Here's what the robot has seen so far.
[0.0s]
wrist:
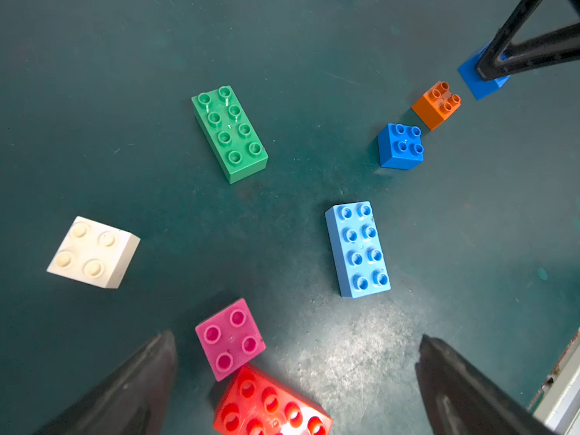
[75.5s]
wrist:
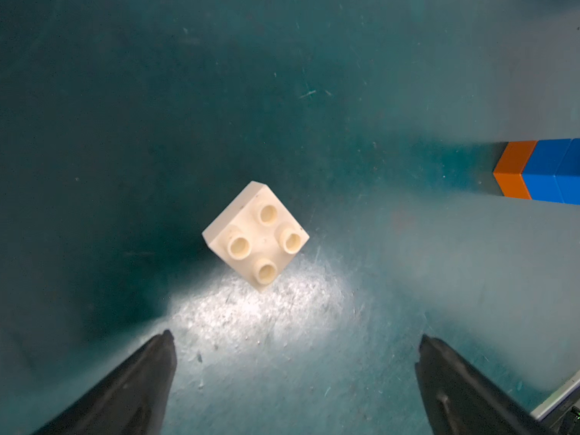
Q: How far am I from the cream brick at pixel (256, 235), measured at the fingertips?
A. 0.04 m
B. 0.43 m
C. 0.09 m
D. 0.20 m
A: A
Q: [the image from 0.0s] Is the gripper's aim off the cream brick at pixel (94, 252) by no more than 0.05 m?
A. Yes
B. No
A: B
